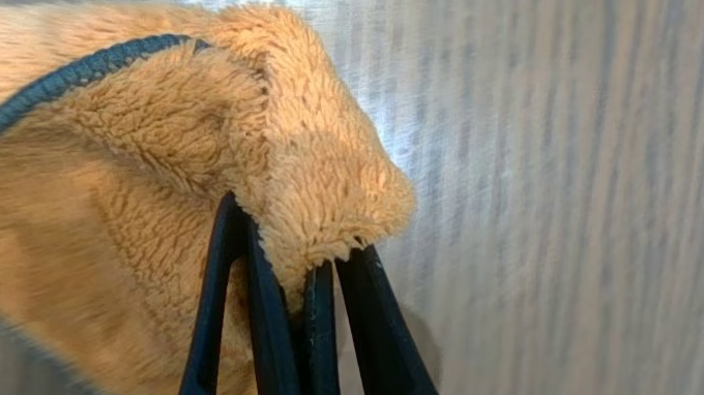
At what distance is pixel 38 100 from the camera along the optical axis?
0.141 m

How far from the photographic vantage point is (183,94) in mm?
142

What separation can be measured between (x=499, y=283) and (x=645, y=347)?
6.1 cm

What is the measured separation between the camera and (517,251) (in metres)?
0.233

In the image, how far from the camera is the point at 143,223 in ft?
0.489

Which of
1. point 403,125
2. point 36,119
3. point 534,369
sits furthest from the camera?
point 534,369

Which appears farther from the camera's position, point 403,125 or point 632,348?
point 632,348

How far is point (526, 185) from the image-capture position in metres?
0.232

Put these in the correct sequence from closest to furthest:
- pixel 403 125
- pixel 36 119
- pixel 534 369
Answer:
pixel 36 119 → pixel 403 125 → pixel 534 369

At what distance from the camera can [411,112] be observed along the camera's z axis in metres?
0.217

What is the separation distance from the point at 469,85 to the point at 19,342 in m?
0.163

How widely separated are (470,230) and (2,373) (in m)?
0.157

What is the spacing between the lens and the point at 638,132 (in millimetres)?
241

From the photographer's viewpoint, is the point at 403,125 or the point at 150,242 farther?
the point at 403,125

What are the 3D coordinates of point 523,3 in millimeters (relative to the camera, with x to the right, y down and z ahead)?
(52, -61, 224)

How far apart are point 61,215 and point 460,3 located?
5.44 inches

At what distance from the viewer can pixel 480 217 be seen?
22.8cm

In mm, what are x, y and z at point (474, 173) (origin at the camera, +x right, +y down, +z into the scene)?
(38, -8, 226)

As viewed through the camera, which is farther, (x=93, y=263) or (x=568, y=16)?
(x=568, y=16)

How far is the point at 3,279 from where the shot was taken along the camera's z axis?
151mm

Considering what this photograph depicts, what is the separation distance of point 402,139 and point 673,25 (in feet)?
0.324

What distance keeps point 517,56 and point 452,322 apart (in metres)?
0.088

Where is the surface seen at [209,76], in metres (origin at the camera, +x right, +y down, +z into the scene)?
(-0.031, -0.026, 0.139)
